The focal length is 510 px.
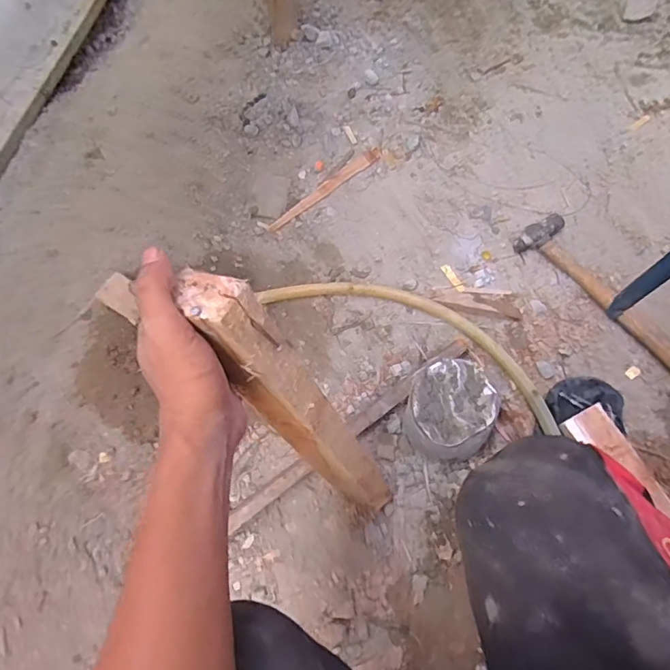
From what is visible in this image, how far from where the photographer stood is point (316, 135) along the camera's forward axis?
103.0cm

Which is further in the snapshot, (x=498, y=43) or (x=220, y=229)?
(x=498, y=43)

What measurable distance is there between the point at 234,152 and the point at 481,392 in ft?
2.212

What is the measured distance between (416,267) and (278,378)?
54.4 centimetres

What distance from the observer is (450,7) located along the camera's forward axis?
47.96 inches

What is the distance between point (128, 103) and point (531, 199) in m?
0.853

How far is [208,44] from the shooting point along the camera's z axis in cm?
118.1

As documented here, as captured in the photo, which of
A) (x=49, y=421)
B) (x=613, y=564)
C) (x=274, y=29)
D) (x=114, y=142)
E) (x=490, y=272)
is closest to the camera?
(x=613, y=564)

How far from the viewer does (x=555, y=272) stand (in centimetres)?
84.4

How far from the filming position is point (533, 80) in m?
1.083

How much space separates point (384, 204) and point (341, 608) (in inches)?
25.80

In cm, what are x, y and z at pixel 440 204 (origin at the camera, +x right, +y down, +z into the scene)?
(19.0, -23.6, 92.9)

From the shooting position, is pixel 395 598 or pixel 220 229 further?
pixel 220 229

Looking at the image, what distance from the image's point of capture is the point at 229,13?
123.7cm

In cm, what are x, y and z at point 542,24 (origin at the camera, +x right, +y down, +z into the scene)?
(47.3, -70.8, 117.4)

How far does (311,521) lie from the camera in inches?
26.93

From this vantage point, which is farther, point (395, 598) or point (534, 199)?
point (534, 199)

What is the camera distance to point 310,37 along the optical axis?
117.0 cm

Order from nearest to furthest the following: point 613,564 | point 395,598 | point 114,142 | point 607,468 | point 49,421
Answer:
point 613,564
point 607,468
point 395,598
point 49,421
point 114,142

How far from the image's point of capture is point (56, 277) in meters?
0.888

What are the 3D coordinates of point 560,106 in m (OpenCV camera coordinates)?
(0.457, -0.463, 1.042)

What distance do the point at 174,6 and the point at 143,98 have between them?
356 millimetres

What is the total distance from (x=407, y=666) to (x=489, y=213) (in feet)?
2.315
